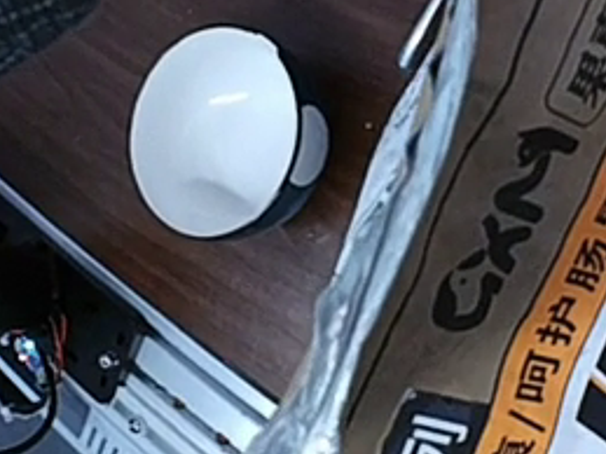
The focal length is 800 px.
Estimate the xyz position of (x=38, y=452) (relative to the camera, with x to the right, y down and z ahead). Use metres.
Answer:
(-0.197, 0.171, 0.560)

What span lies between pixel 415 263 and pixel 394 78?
31.9 cm

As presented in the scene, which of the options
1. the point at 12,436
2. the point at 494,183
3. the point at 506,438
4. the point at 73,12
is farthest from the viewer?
the point at 12,436

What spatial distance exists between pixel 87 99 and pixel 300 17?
18.0 centimetres

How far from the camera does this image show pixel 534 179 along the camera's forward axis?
0.131m

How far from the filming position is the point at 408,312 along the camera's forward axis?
12.9cm

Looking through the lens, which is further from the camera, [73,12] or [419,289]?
[419,289]

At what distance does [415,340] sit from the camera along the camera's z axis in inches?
5.22

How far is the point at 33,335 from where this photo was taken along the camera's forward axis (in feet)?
1.820

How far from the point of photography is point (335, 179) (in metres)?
0.446

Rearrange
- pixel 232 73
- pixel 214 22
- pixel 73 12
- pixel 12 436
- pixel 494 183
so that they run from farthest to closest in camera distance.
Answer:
pixel 12 436 > pixel 214 22 > pixel 232 73 > pixel 494 183 > pixel 73 12

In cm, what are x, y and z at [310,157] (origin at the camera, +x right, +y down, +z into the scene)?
(0.4, -3.5, 40.2)

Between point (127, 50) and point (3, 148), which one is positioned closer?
point (127, 50)

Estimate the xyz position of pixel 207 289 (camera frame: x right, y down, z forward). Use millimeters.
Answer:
(-59, 38, 490)

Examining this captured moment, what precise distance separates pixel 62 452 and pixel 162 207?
0.230 meters

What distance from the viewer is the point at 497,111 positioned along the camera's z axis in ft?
0.393

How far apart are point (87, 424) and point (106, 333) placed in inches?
2.84

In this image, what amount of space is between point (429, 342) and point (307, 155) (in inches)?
10.79

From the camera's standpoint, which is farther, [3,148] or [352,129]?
[3,148]

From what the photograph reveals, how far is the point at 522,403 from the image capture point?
15.0 centimetres

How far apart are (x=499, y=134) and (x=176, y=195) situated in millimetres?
340

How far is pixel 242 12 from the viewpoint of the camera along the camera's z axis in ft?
1.584

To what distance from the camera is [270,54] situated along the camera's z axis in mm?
404
